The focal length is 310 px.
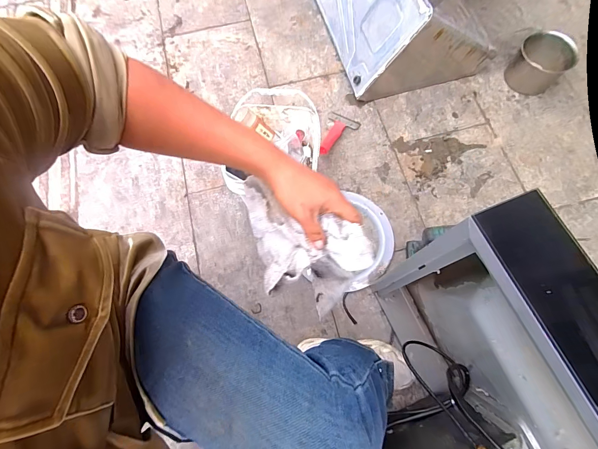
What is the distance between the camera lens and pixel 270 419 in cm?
27.9

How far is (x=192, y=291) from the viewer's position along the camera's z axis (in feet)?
1.21

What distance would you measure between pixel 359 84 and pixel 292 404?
890mm

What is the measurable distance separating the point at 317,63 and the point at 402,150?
398mm

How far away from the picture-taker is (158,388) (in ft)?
1.04

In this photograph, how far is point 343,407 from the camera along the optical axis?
289 mm

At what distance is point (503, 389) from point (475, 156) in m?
0.67

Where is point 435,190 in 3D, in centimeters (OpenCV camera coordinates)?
(38.3, -9.5, 87.7)

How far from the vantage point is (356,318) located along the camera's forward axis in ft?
2.51

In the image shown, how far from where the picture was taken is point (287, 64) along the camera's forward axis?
100.3 centimetres

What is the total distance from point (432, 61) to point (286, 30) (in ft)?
1.62

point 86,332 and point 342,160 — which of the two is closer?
point 86,332

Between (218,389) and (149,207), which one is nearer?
(218,389)

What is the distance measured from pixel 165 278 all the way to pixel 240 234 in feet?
1.51

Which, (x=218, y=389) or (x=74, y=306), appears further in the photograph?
(x=218, y=389)

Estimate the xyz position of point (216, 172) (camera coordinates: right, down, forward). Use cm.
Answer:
(-23.5, -14.9, 89.0)

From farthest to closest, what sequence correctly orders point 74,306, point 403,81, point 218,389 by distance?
point 403,81 > point 218,389 > point 74,306

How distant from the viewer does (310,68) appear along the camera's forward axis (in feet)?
3.29

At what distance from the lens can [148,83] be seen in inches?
11.80

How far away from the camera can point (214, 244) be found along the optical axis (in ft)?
2.66

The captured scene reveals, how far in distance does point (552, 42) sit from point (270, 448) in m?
1.28

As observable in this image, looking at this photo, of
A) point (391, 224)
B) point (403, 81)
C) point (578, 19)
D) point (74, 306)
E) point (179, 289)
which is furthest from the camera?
point (578, 19)

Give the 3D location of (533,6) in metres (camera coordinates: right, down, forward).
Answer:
(0.868, -0.806, 1.157)
